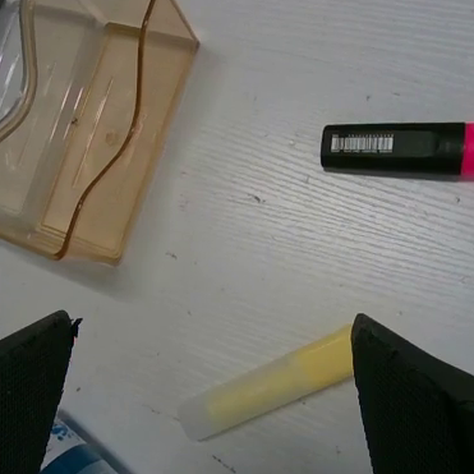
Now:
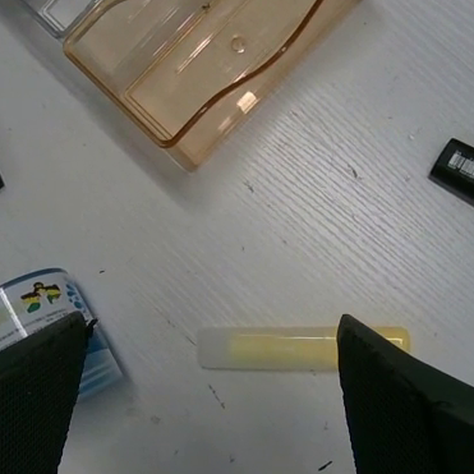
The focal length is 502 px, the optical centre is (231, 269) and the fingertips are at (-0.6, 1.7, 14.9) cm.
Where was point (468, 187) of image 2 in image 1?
[361, 161]
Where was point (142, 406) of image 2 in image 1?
out of view
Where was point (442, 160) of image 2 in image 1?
[325, 149]
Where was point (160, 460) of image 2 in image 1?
out of view
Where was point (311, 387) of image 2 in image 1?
[306, 417]
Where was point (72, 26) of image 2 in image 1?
out of view
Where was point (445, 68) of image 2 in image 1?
[294, 69]
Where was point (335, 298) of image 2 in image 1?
[290, 320]
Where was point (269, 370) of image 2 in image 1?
[258, 417]
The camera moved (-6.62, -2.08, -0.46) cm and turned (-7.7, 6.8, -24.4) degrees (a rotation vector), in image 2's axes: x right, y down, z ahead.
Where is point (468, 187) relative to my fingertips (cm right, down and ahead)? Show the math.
Same point in image 1: (361, 161)
Lens distortion: small
Corrected for the turn = (361, 161) rotated by (7.7, -6.8, 24.4) degrees = (351, 146)
Shift in x = 351 - 468 = -117 px
Pixels from centre = 351 - 231 = 120 px
Depth = (focal length * move right - pixels from centre * move ahead) / shift = (502 * (-6.62) - 120 * (-0.46)) / (-117) = (-3323.24 - (-55.2)) / (-117) = -3268.04 / (-117) = 27.9 cm
Right of the camera = (x - centre x) * depth / focal length = (468 - 231) * 27.9 / 502 = 13.2 cm
Down from the camera = (y - centre y) * depth / focal length = (187 - 269) * 27.9 / 502 = -4.6 cm
From the fingertips = (right, down, depth) - fingertips = (13.2, -4.6, 27.9) - (-0.6, 1.7, 14.9) = (13.8, -6.3, 13.0) cm
Between the fingers? no
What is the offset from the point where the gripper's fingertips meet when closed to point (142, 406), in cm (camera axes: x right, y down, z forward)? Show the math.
Same point in image 1: out of view, so can't triangulate
Depth by eye: about 30.1 cm
Right of the camera = (x - centre x) * depth / focal length = (142 - 231) * 30.1 / 502 = -5.3 cm
Down from the camera = (y - centre y) * depth / focal length = (406 - 269) * 30.1 / 502 = 8.2 cm
From the fingertips = (right, down, depth) - fingertips = (-5.3, 8.2, 30.1) - (-0.6, 1.7, 14.9) = (-4.7, 6.5, 15.2) cm
Between the fingers? no
